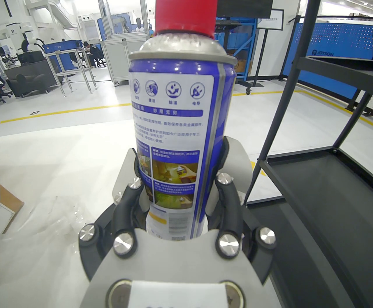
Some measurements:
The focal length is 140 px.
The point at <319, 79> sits 1.987 meters from the camera.
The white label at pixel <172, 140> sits 0.073 meters from the camera.
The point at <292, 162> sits 0.548 meters from the camera.
